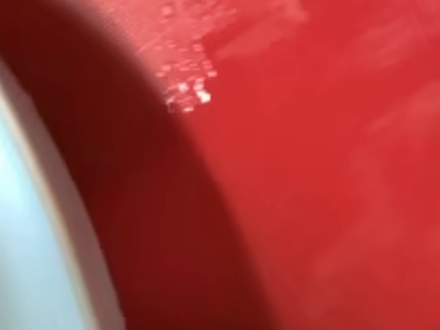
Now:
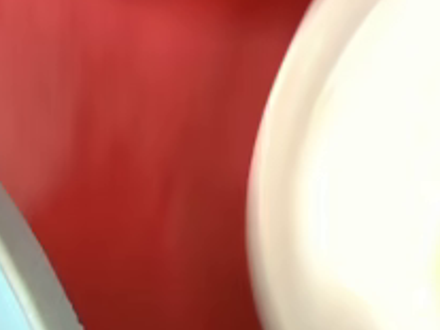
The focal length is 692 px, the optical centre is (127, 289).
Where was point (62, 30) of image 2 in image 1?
out of view
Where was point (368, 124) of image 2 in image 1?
out of view
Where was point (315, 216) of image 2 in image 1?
out of view
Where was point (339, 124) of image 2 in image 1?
out of view
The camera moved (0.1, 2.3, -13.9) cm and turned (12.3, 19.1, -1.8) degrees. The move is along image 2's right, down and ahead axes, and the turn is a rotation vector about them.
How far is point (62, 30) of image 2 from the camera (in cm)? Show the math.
Match in image 1: out of view, so can't triangulate
Depth by eye ≈ 23.6 cm
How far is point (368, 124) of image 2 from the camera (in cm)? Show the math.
Match in image 1: out of view, so can't triangulate
Depth by eye ≈ 20.2 cm
